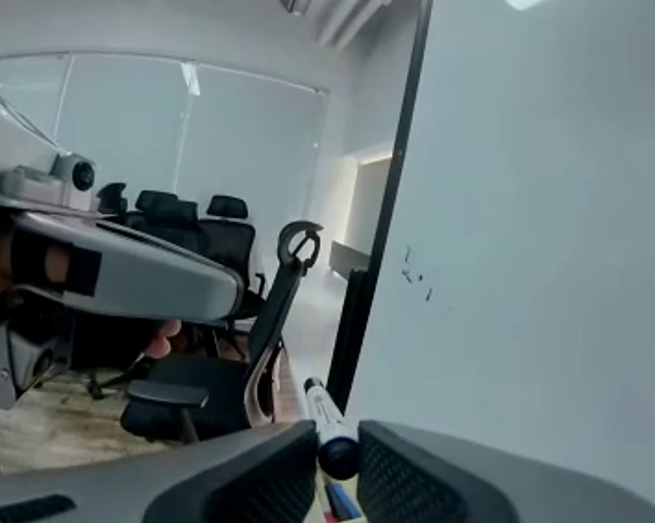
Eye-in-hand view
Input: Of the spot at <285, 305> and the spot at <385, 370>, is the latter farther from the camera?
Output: Nope.
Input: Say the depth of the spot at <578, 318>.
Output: ~9 centimetres.
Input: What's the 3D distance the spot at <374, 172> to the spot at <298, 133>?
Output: ~78 centimetres.
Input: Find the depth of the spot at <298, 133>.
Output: ~243 centimetres.
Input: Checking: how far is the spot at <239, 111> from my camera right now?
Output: ~224 centimetres.
